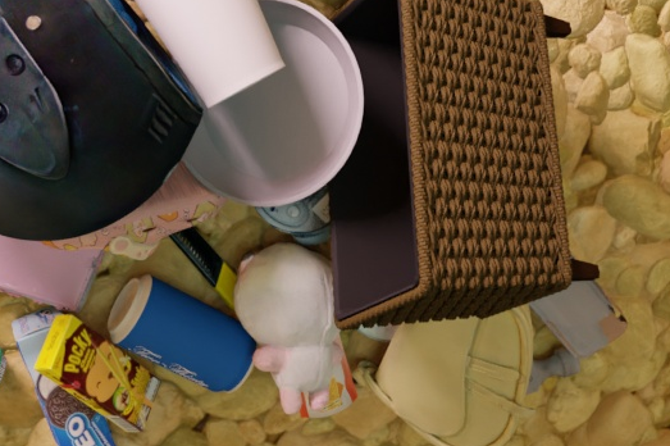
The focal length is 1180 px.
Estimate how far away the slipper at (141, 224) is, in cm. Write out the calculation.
Edge pixels: (57, 248), (189, 170)
True size parallel to the image plane ≈ 15.1 cm
Apparent size = √((189 - 57)² + (248 - 170)²) = 153 px
Distance = focal length · true size / apparent size = 1180 · 15.1 / 153 = 116.5 cm
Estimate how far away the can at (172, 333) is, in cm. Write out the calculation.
Edge pixels: (114, 300), (250, 368)
True size parallel to the image plane ≈ 15.9 cm
Apparent size = √((250 - 114)² + (368 - 300)²) = 152 px
Distance = focal length · true size / apparent size = 1180 · 15.9 / 152 = 123.4 cm
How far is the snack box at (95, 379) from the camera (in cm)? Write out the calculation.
Edge pixels: (44, 337), (150, 406)
True size parallel to the image plane ≈ 12.8 cm
Apparent size = √((150 - 44)² + (406 - 337)²) = 126 px
Distance = focal length · true size / apparent size = 1180 · 12.8 / 126 = 119.9 cm
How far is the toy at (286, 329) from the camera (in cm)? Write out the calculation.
Edge pixels: (274, 244), (308, 417)
True size parallel to the image plane ≈ 18.4 cm
Apparent size = √((308 - 274)² + (417 - 244)²) = 176 px
Distance = focal length · true size / apparent size = 1180 · 18.4 / 176 = 123.4 cm
